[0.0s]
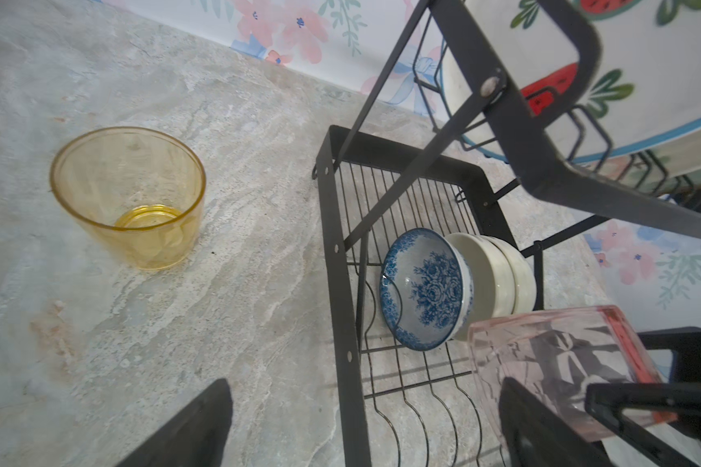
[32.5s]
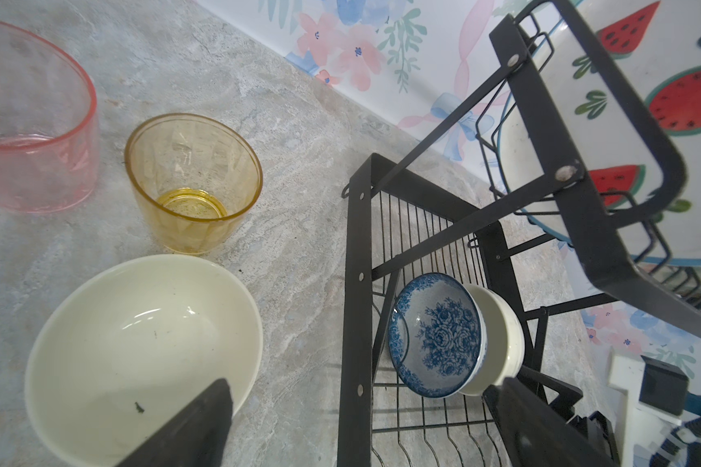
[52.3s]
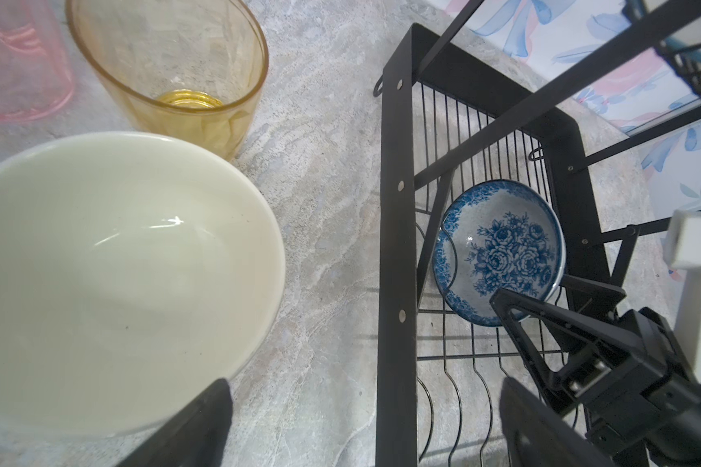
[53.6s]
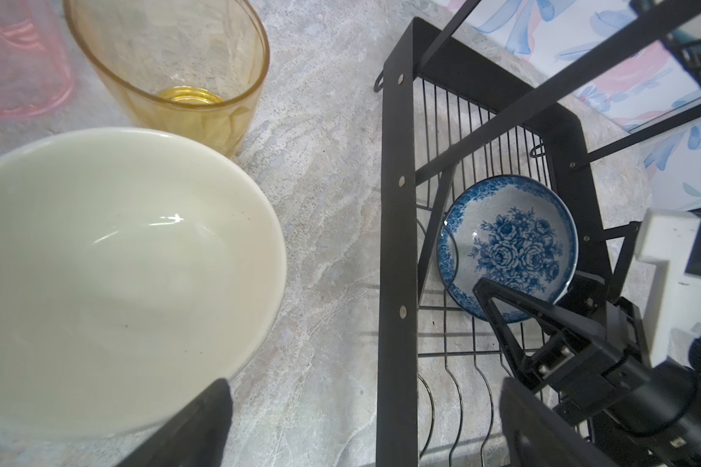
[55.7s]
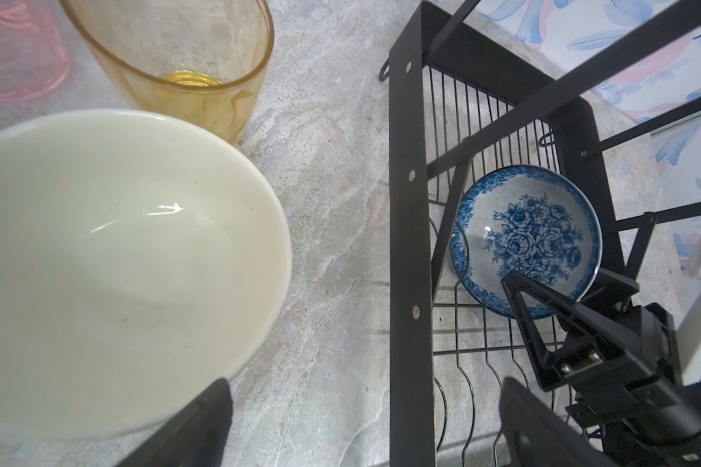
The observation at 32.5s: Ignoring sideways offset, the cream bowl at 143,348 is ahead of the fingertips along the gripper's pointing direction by 9.1 centimeters.
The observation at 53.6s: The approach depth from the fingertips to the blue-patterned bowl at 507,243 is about 16.2 centimeters.
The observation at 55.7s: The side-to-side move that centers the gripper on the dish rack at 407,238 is 3.4 centimeters right.
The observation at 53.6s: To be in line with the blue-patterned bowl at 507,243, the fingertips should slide 13.5 centimeters right.
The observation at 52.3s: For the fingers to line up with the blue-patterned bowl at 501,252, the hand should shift 12.6 centimeters right.
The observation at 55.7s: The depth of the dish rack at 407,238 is 20.6 centimeters.
